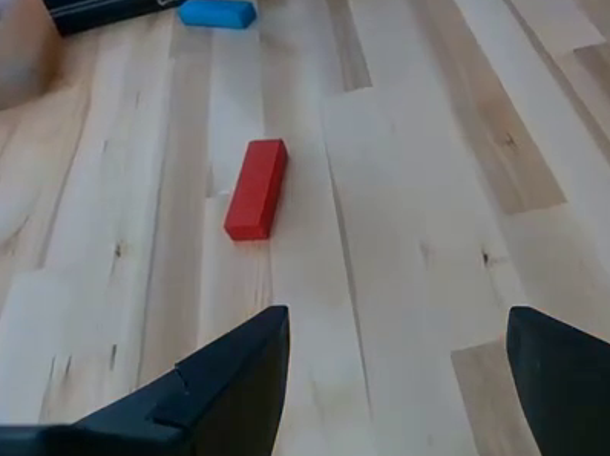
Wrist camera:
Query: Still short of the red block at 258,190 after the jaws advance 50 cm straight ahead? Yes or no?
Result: no
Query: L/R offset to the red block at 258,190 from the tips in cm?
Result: 7.3 cm to the left
